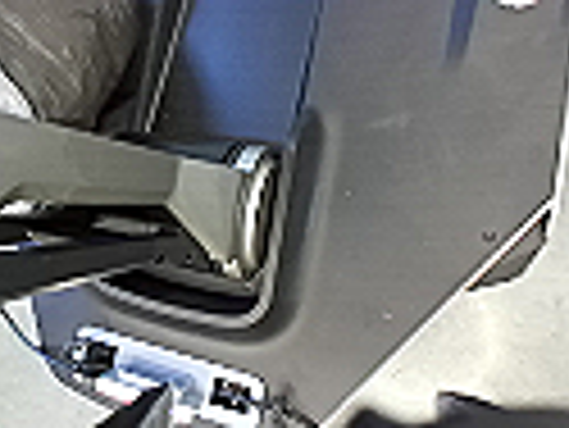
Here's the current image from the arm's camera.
Query: Point (93, 143) vs point (284, 152): is the first one farther from the camera?
Result: no
Query: Give the depth of point (389, 56) relative to the camera. In cm, please. Answer in a sentence.
Result: Point (389, 56) has a depth from the camera of 42.8 centimeters.
Query: Point (152, 248) and point (15, 193): which one is nearer to the camera? Answer in a sentence.
Result: Between point (152, 248) and point (15, 193), the one that comes first in depth is point (15, 193).
Query: So how far is point (93, 143) from point (284, 152)? In cm, please. Answer in a sentence.
Result: Taking depth into account, point (93, 143) and point (284, 152) are 23.6 centimeters apart.
Query: What's the depth of point (521, 93) in this frame? In cm, please. Answer in a sentence.
Result: Along the camera's viewing axis, point (521, 93) is 40.5 centimeters out.
Query: how far away is point (15, 56) from the camera in this shot
In cm, please. Answer in a sentence.
Result: By my estimate, point (15, 56) is 29.3 centimeters from the camera.
